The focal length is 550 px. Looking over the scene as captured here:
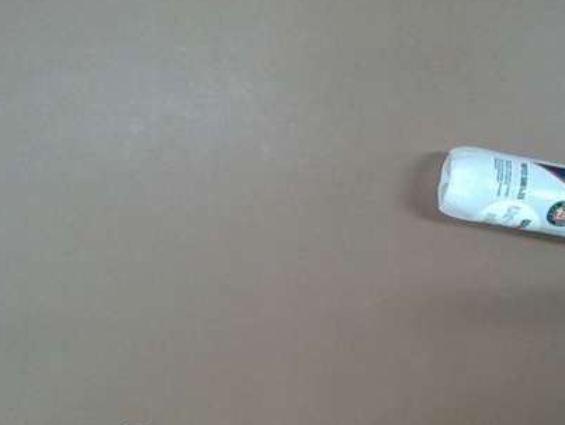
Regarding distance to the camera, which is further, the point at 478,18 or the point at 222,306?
the point at 222,306

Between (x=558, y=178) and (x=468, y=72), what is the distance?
0.498ft

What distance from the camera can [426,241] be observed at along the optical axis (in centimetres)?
60.7

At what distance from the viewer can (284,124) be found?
617 mm

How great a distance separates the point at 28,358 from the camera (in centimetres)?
69.1

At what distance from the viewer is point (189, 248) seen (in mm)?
647

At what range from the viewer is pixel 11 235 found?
0.675 meters

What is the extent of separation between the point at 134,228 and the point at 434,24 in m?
0.405

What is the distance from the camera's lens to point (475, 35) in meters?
0.578

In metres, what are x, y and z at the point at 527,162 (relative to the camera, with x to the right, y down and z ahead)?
(0.248, -0.051, 0.531)

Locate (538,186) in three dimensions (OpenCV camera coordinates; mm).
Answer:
(254, -26, 516)

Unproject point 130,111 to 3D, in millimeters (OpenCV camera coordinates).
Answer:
(-167, -110, 640)

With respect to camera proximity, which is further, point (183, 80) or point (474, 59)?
point (183, 80)

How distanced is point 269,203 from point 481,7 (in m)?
0.311

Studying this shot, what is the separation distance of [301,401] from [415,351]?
5.96 inches

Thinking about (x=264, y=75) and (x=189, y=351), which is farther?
(x=189, y=351)

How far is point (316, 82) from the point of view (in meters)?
0.607

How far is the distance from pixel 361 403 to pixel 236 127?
35.5cm

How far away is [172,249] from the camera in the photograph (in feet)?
2.132

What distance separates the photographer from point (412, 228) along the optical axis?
0.608 m
